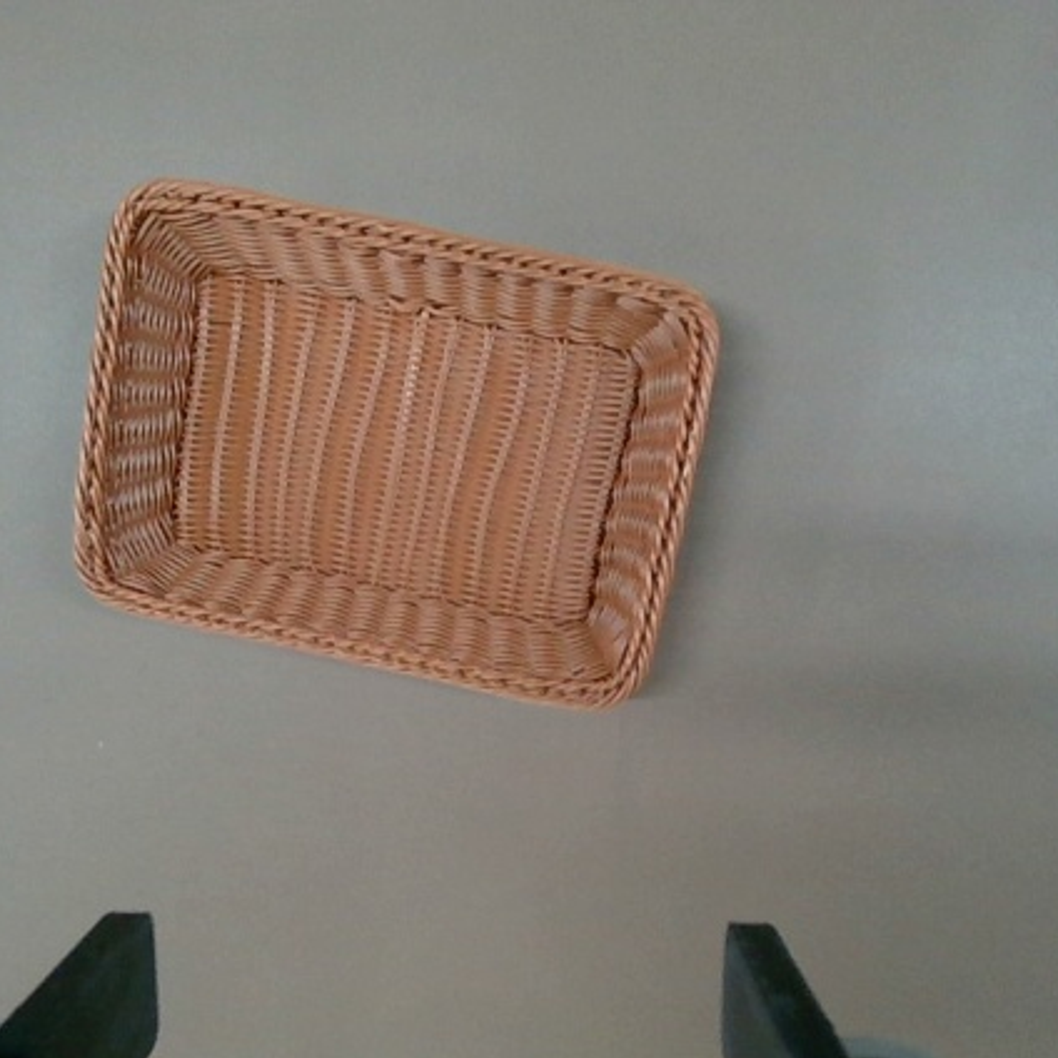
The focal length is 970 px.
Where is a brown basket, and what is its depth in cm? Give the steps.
Position in the image: (380, 442)
Opposite edges: (92, 384), (686, 506)
Apparent size = sqrt((686 - 92)**2 + (506 - 384)**2) = 606 px
Physical size ~ 34.1 cm
Distance from the camera = focal length * physical size / apparent size = 970 * 34.1 / 606 = 54.6 cm
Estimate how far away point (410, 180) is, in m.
0.57
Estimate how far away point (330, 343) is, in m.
0.59
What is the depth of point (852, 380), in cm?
58.2
